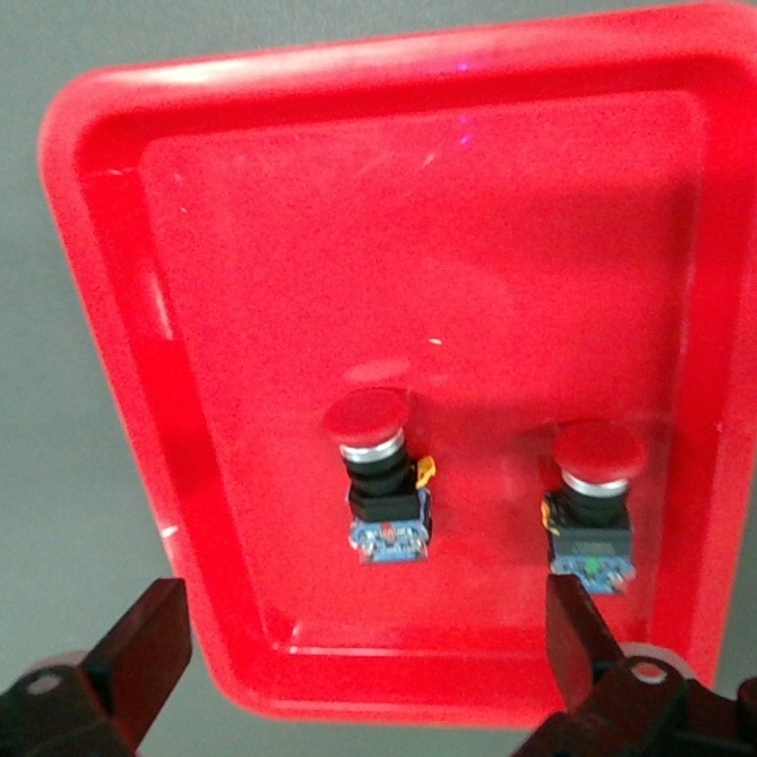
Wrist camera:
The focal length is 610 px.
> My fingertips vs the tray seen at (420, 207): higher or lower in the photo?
The fingertips are lower in the photo.
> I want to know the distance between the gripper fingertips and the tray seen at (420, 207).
From the fingertips, the distance to the tray seen at (420, 207) comes to 0.155 m.
